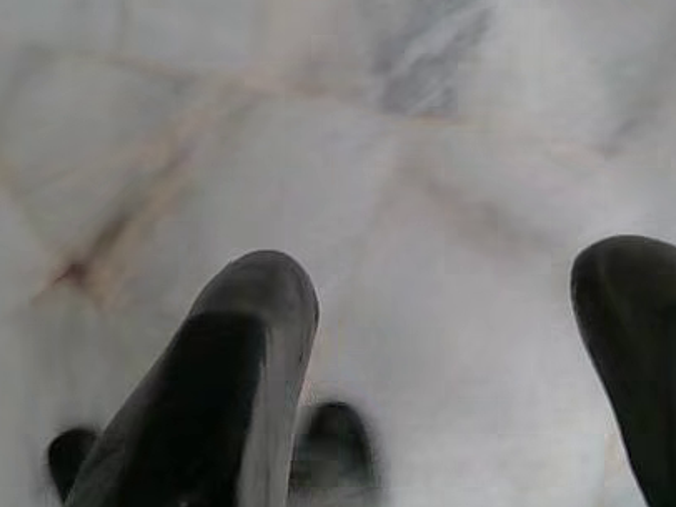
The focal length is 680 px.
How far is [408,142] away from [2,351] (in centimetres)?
46.6

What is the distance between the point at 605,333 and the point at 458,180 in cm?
55.8

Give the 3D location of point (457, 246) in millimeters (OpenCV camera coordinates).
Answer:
(113, -7, 637)

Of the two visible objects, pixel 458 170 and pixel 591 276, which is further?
pixel 458 170

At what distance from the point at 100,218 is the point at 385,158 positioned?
292 mm

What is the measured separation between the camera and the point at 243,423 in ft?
0.202

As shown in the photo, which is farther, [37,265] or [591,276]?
[37,265]

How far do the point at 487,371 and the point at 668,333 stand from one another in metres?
0.573

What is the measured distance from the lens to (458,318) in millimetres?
635

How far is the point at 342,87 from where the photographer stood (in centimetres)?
64.6

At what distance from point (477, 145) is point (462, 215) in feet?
0.223

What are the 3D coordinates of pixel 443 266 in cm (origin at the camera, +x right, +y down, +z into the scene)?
(10.0, 1.2, 63.8)

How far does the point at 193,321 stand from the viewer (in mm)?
75

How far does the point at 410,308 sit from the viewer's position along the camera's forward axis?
64.0 cm

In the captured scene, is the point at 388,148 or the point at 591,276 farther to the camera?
the point at 388,148

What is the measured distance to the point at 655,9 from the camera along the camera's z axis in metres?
0.616

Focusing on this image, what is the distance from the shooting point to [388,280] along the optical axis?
643 millimetres

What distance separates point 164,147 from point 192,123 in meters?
0.037

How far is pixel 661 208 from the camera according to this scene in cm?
61.8

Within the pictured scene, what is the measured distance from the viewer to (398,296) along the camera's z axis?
2.105 feet

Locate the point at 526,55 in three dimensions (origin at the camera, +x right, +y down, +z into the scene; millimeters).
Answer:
(179, -188, 630)
